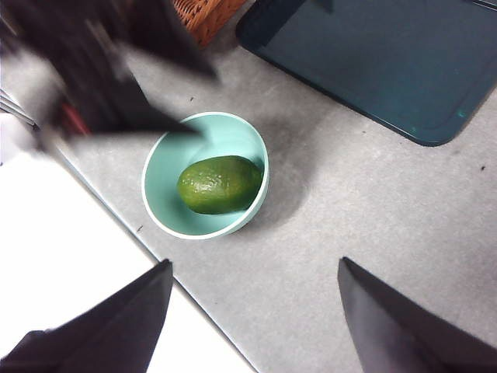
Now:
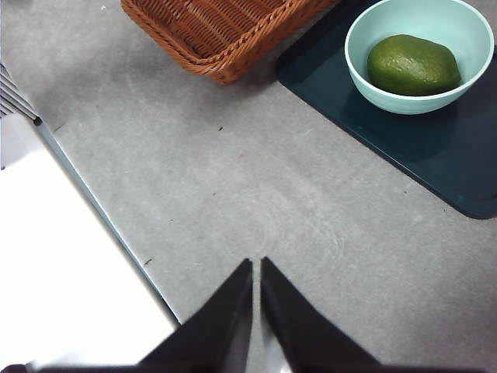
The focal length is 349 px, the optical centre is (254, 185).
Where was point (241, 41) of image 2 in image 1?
[195, 11]
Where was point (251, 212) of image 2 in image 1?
hidden
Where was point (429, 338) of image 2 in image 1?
[393, 258]
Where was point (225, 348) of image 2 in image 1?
on the gripper
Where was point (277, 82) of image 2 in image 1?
[240, 47]
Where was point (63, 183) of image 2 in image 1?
[56, 170]
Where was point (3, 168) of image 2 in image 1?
[1, 164]
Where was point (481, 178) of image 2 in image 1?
[433, 108]
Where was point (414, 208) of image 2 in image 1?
[373, 145]
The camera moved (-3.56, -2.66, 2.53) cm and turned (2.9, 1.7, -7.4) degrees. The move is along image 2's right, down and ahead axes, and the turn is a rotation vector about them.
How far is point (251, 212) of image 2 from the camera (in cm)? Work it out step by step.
Same point in image 1: hidden, so can't triangulate
Depth: about 33.7 cm
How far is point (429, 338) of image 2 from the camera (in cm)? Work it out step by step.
Same point in image 1: (393, 258)
Lens distortion: small
Without the rotation = (393, 258) rotated by (-2.9, -1.7, 7.4) degrees = (371, 292)
Parallax in x = 371 - 429 = -58 px
Pixels from centre = 371 - 254 = 117 px
Depth = (focal length * move right - pixels from centre * move ahead) / parallax = (349 * (-3.56) - 117 * 2.53) / (-58) = (-1242.44 - 296.01) / (-58) = -1538.45 / (-58) = 26.5 cm
